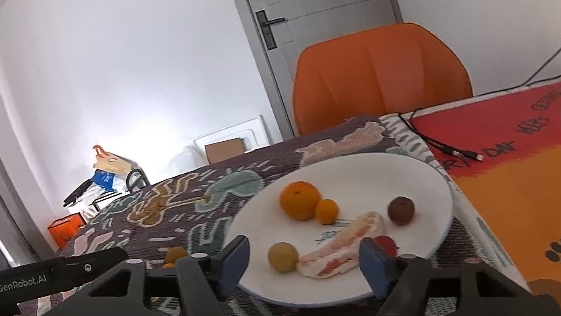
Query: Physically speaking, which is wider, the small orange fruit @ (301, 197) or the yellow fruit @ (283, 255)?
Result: The small orange fruit.
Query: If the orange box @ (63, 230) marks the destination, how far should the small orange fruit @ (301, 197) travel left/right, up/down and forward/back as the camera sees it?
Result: Left by 80.8 inches / down by 19.3 inches / forward by 64.1 inches.
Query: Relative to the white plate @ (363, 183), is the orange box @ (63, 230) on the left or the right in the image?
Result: Left.
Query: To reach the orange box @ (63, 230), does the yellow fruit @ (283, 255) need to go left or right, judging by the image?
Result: Left.
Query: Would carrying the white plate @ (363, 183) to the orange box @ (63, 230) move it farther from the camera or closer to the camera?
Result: Farther.
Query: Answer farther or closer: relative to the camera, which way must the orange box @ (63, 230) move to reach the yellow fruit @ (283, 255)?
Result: Closer.
